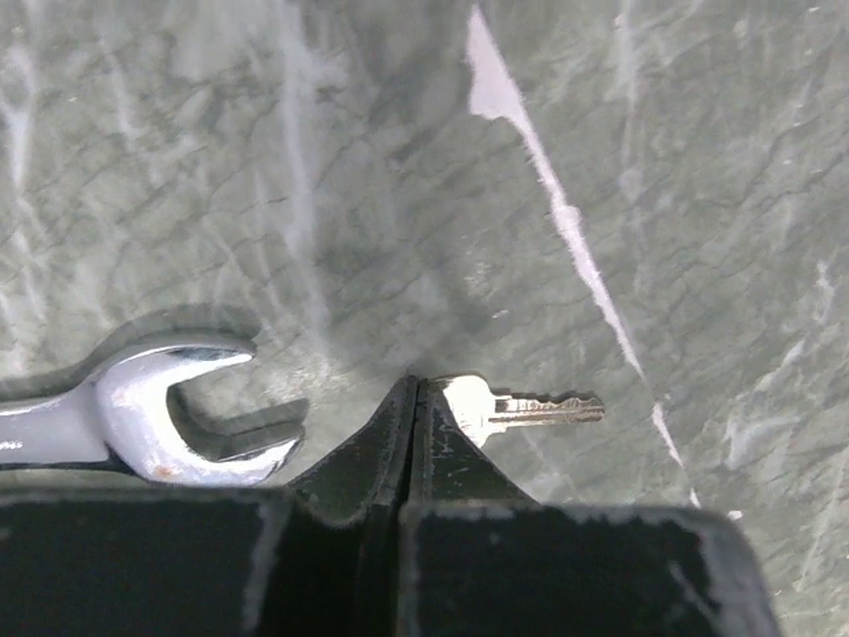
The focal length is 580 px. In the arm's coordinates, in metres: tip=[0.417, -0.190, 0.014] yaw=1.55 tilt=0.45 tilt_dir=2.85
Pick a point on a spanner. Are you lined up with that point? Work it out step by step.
Spanner: pixel (104, 421)
Where the gripper would land: (420, 384)
Offset right in the image ≈ -0.078 m
Offset up in the image ≈ -0.001 m
Image right, in the arm's axes = (cos(yaw), sin(yaw)) = (cos(1.55), sin(1.55)) = (0.021, 1.000)
Image up, in the arm's axes = (-sin(yaw), cos(yaw)) = (-1.000, 0.021)
Move = offset right * image right + offset up * image up = -0.078 * (0.021, 1.000) + (-0.001) * (-1.000, 0.021) = (-0.001, -0.078) m
Target = tip + move = (0.417, -0.190) + (-0.001, -0.078) = (0.416, -0.268) m
Length of the move = sqrt((-0.001)^2 + (-0.078)^2) = 0.078 m
Lined up (within 0.02 m)? 0.078 >= 0.02, so no
